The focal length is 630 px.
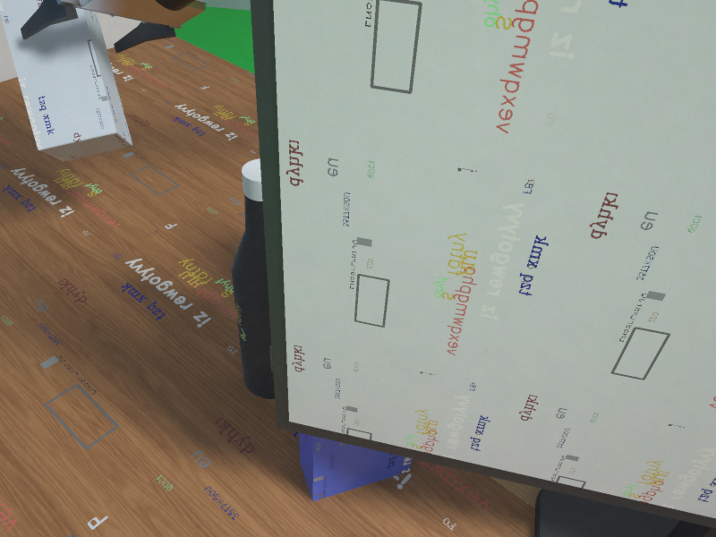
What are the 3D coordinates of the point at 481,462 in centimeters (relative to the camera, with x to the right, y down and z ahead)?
(7.5, 11.8, 38.0)

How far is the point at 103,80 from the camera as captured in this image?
57.9 cm

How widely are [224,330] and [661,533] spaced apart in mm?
429

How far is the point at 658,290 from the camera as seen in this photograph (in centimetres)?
26.9

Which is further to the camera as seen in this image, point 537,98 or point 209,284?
point 209,284

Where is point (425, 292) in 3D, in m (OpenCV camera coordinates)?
(0.032, 0.011, 0.300)

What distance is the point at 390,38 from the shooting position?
0.225 meters

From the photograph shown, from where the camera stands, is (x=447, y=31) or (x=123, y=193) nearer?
(x=447, y=31)

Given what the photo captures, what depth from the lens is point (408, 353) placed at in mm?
332

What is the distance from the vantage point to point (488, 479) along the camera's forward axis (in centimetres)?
53.0

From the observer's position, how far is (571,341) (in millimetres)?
300

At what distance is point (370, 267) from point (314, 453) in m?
0.215

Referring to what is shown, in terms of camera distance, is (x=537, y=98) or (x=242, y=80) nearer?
(x=537, y=98)

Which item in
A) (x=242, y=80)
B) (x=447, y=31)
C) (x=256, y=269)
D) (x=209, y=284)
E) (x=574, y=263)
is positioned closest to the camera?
(x=447, y=31)

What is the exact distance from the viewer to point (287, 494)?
51.1 centimetres

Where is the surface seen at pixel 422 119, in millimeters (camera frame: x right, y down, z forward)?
(25, -58, 242)

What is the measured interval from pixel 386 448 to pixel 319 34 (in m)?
0.261

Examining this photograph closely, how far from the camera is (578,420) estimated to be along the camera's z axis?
335 mm

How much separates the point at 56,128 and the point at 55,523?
13.33 inches

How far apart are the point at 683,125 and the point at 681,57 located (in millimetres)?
25

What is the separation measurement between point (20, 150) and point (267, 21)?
2.540 ft

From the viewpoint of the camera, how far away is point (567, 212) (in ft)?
0.835

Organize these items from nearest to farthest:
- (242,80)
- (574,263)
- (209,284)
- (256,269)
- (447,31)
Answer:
(447,31) < (574,263) < (256,269) < (209,284) < (242,80)
